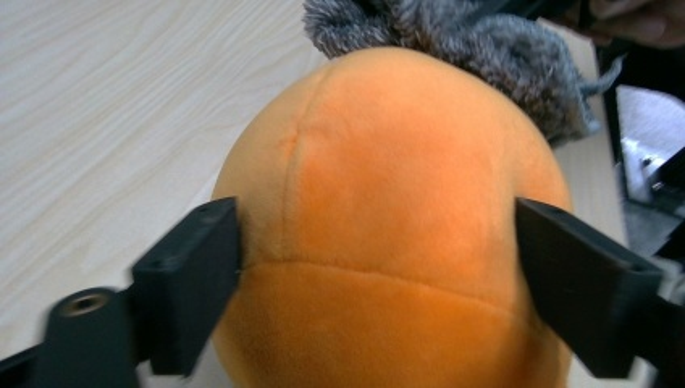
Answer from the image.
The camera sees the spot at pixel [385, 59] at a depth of 9.5 cm.
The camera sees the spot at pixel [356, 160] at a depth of 8.4 cm.
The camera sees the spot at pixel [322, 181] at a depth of 8.4 cm.
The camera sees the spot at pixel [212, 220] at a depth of 7.8 cm.
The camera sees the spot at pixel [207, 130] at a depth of 21.3 cm.
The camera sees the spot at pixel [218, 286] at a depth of 7.8 cm.
